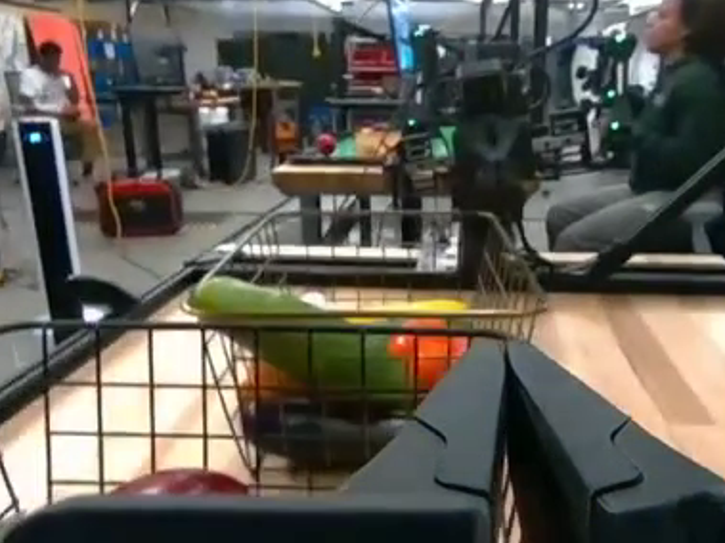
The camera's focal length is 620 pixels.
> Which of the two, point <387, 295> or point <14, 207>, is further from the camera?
That's point <14, 207>.
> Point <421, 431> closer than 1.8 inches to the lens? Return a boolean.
False
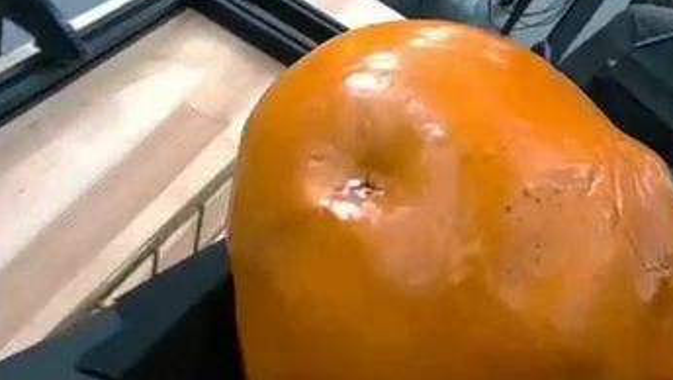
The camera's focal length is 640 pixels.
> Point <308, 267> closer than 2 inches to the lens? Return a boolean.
False
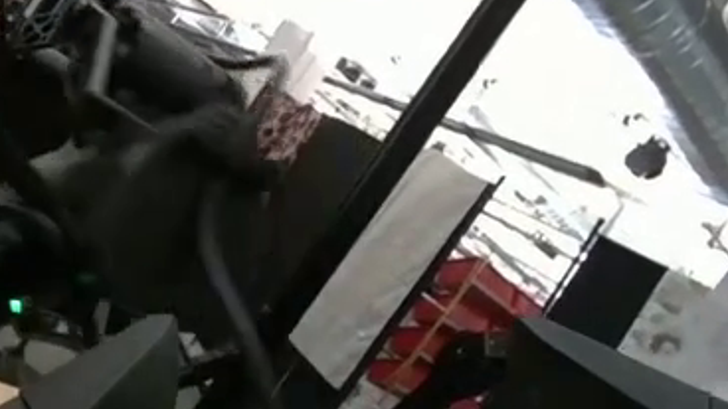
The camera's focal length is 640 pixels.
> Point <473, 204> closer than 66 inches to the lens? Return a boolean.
False
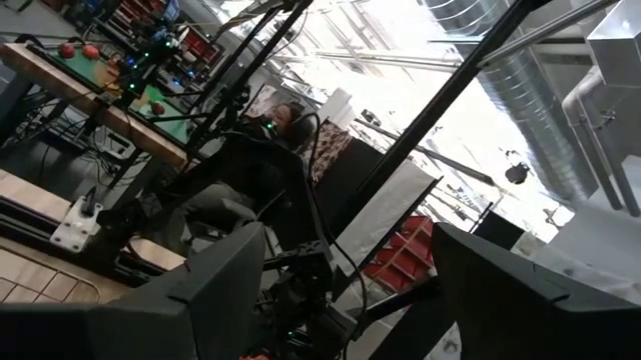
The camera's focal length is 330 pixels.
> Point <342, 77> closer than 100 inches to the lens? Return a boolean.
False
